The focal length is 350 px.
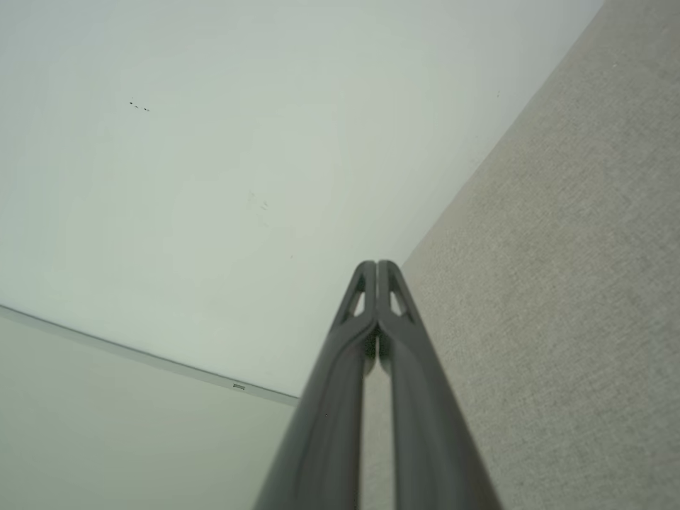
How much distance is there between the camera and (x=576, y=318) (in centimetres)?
18.9

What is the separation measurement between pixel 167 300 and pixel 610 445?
3.216ft

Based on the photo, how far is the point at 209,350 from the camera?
3.479 feet

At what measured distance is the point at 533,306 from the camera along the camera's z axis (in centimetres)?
22.3

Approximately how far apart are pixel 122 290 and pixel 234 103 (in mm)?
603

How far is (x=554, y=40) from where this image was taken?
0.454 metres

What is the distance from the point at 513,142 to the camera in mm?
338

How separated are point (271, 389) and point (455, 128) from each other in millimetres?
973

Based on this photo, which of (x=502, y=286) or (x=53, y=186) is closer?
(x=502, y=286)

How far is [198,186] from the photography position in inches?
28.05

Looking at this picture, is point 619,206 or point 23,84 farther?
point 23,84

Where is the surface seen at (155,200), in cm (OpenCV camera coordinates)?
(-37.8, -11.2, 74.8)

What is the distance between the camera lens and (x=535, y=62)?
0.477 metres

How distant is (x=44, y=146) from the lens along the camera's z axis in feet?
2.298

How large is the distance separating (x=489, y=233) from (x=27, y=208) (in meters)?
0.964

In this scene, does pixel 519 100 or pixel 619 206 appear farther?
pixel 519 100

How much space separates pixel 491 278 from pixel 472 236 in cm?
7.2

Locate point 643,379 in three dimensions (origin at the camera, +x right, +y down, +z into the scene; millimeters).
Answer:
(141, 58, 145)

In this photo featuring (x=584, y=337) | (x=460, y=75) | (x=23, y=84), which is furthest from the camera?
(x=23, y=84)

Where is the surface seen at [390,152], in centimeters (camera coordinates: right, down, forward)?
(8.9, -18.0, 60.3)

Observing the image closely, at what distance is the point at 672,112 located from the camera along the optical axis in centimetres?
17.6

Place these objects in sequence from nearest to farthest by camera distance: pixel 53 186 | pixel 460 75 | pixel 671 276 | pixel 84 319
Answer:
pixel 671 276 < pixel 460 75 < pixel 53 186 < pixel 84 319

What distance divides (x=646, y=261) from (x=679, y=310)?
0.103 ft
